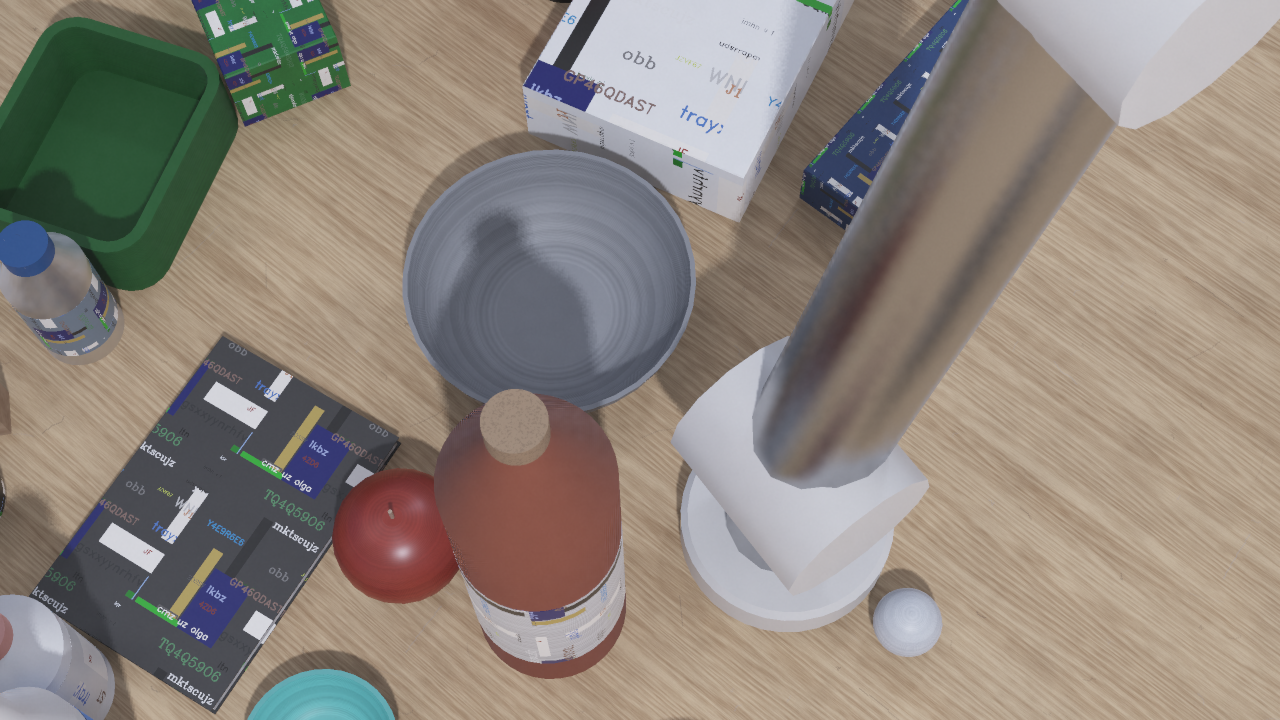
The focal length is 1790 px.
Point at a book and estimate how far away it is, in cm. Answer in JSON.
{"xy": [215, 523], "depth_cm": 107.2}
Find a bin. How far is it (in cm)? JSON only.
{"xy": [113, 145], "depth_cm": 118.1}
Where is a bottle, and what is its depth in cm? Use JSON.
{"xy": [536, 530], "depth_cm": 81.5}
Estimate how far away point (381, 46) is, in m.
1.212
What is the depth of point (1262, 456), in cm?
109.4
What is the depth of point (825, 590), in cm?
102.8
